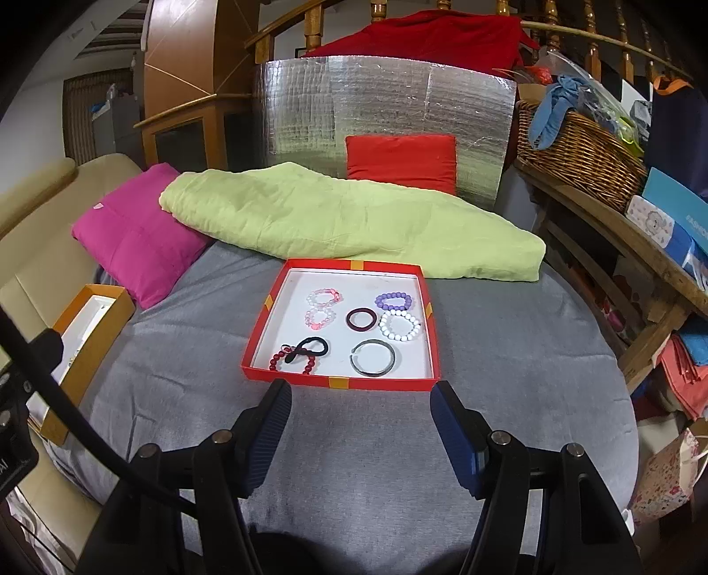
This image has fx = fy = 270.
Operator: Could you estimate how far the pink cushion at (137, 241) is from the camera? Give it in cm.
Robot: 44.9 centimeters.
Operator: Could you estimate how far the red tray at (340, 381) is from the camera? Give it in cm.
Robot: 33.7 centimeters.
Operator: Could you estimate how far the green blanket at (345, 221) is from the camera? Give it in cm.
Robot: 54.1 centimeters.
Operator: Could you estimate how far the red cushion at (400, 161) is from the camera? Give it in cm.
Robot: 86.7 centimeters.
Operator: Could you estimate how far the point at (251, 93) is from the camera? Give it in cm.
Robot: 77.7 centimeters.
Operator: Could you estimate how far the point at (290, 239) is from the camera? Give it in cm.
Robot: 51.8 centimeters.
